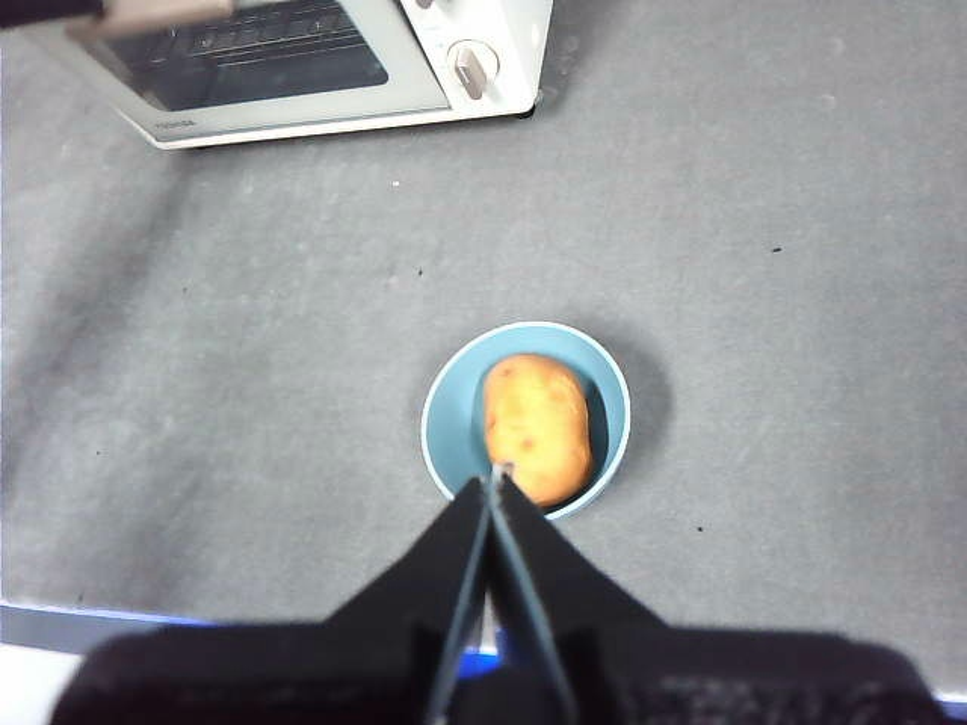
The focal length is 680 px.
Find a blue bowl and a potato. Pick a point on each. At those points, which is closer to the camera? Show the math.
Blue bowl: pixel (451, 431), depth ≈ 41.5 cm
Potato: pixel (535, 407), depth ≈ 37.5 cm
Compare the depths: 37.5 < 41.5
Answer: potato
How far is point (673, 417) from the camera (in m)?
0.414
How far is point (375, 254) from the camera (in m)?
0.535
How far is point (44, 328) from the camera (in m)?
0.610
